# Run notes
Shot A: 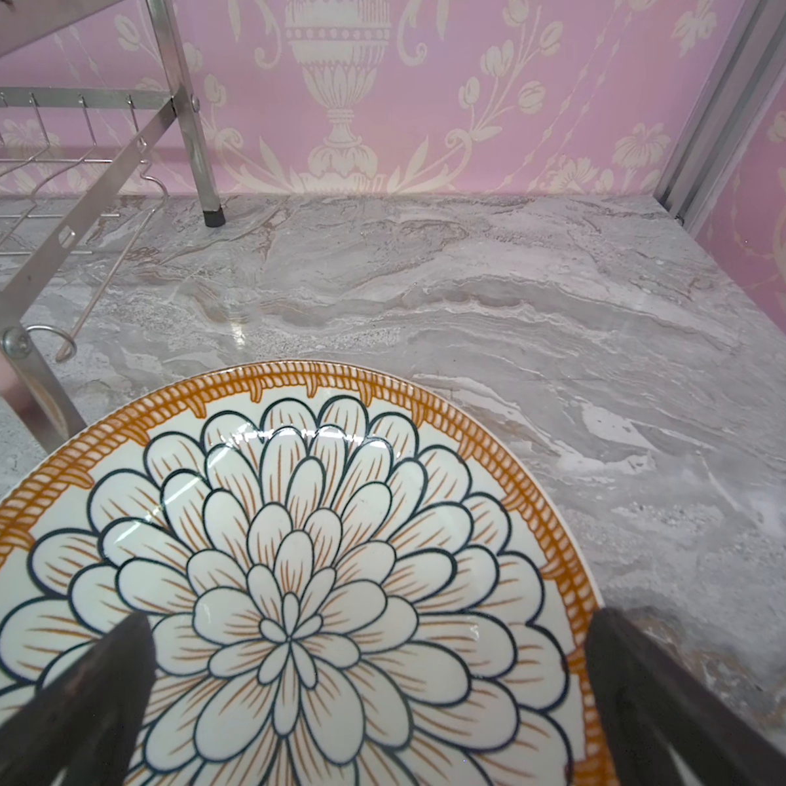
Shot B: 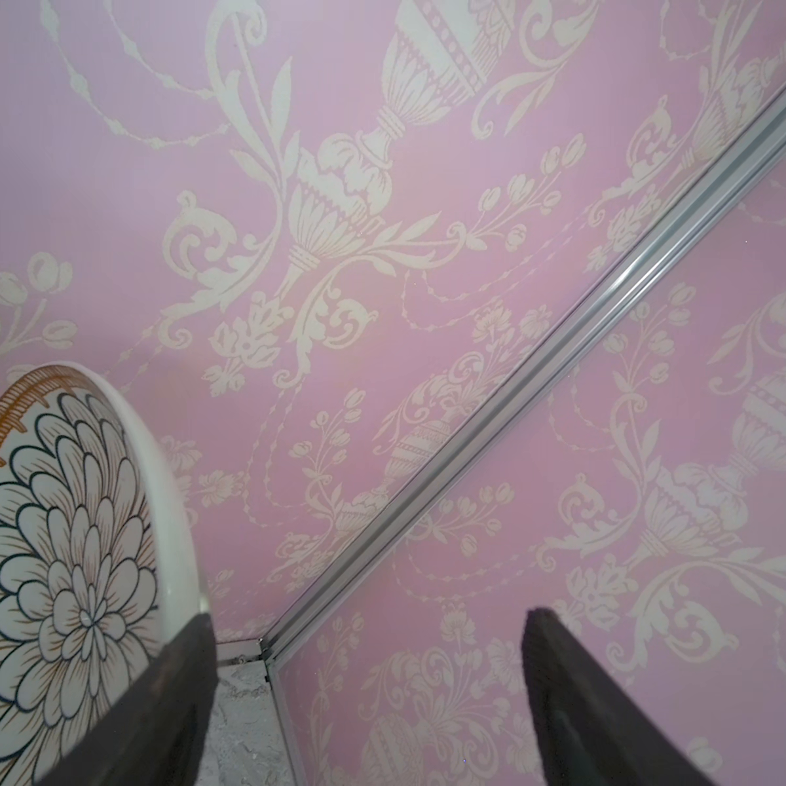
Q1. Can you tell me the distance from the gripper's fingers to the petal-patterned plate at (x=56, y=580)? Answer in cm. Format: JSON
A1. {"answer_cm": 19.6}

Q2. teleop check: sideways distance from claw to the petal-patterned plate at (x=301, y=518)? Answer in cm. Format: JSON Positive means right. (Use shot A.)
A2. {"right_cm": -2.7}

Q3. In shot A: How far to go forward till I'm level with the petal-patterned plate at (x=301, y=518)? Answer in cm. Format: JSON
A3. {"answer_cm": 8.6}

